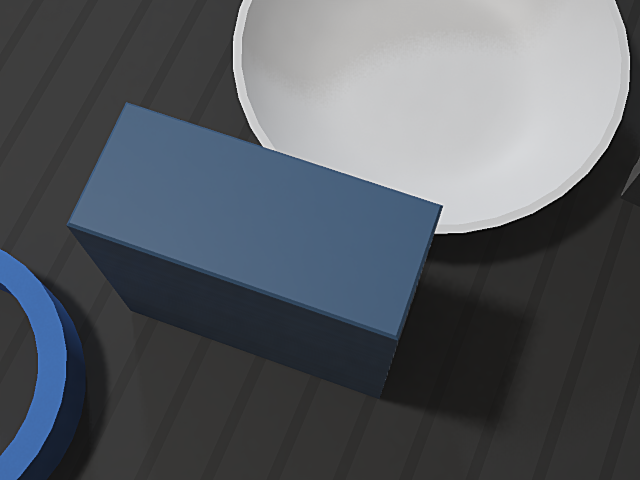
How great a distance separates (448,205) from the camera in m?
0.310

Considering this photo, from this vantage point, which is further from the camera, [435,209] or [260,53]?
[260,53]

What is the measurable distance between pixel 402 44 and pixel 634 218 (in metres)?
0.106

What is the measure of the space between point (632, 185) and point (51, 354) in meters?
0.201

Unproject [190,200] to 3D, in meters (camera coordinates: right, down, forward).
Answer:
(-0.033, -0.010, 0.235)

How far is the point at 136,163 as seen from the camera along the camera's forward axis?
9.38 inches

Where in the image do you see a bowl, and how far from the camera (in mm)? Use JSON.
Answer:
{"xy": [438, 95], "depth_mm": 334}

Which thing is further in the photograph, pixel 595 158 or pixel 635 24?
pixel 635 24

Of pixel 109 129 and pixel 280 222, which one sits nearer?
pixel 280 222

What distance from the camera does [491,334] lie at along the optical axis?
308 millimetres

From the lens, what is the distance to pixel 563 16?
33.3 centimetres

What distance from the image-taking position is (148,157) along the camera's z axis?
0.239 metres

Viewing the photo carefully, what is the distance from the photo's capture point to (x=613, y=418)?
29.8 centimetres

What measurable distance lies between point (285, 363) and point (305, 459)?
32 mm

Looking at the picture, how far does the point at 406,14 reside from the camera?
13.64 inches

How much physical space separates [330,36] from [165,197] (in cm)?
13.3

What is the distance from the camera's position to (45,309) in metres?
0.287

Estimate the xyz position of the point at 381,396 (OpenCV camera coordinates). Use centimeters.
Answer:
(2.0, 5.2, 30.1)
